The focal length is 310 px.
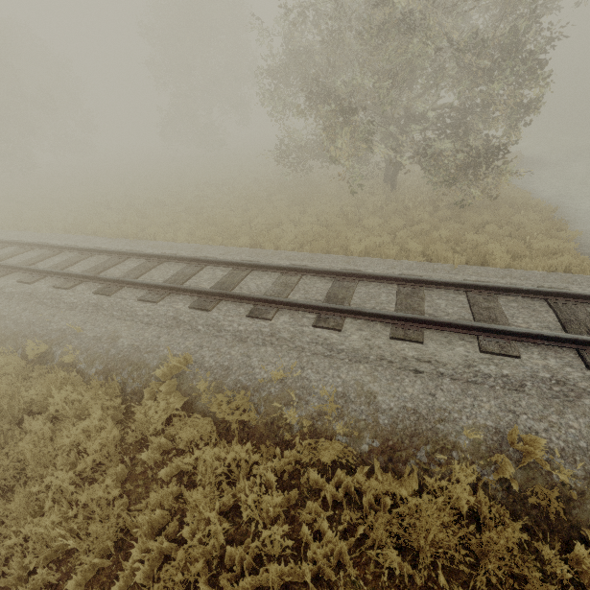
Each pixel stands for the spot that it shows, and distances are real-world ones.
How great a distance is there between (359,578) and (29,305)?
8829 millimetres

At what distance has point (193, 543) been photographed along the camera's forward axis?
3214 mm

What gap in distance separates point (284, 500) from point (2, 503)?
351 cm

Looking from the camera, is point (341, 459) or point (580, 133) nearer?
point (341, 459)

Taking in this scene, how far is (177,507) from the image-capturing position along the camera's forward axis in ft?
12.7

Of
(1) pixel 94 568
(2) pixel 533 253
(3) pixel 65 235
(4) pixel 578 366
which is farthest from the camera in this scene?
(3) pixel 65 235

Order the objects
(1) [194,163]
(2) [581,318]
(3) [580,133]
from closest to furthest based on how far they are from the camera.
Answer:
(2) [581,318], (1) [194,163], (3) [580,133]

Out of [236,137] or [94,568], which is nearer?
[94,568]

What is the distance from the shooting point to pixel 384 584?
10.1ft

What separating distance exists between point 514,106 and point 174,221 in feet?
45.6

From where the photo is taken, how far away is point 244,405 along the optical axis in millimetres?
4614

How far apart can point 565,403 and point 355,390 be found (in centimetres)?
283

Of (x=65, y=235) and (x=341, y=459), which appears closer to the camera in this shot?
(x=341, y=459)

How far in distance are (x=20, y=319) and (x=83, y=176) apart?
27252mm

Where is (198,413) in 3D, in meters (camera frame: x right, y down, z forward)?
(-1.54, 1.90, 4.89)

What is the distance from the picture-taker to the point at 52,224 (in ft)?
47.6

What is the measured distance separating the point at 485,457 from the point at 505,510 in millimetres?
557

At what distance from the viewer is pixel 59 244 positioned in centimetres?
1107

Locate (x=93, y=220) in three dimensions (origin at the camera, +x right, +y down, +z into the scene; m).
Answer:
(-9.36, -3.46, 14.41)

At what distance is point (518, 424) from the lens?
155 inches

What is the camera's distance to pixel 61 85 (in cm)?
3228

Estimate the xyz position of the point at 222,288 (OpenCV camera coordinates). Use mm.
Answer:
(-1712, -151, 7237)
